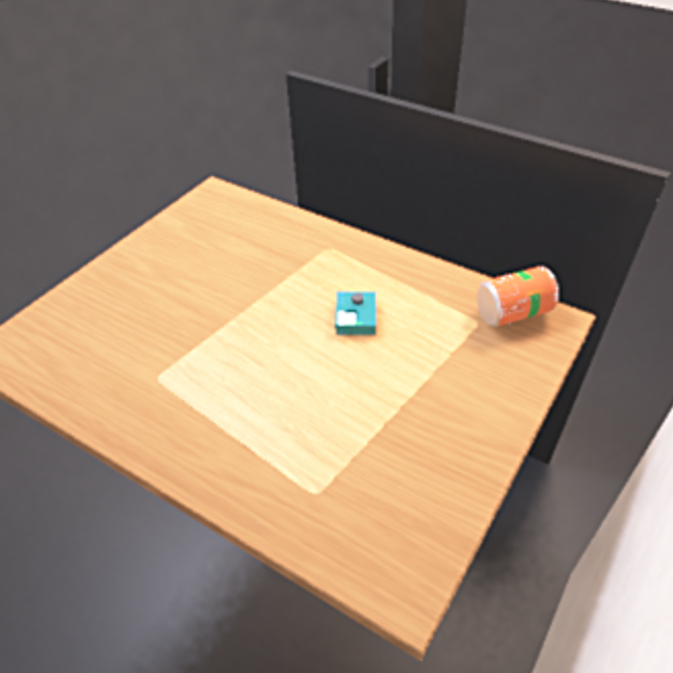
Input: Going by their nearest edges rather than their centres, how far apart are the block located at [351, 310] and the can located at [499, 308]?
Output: 6.5 in.
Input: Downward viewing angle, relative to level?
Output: 46°.
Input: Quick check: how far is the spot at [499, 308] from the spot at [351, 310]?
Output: 9.2 in.
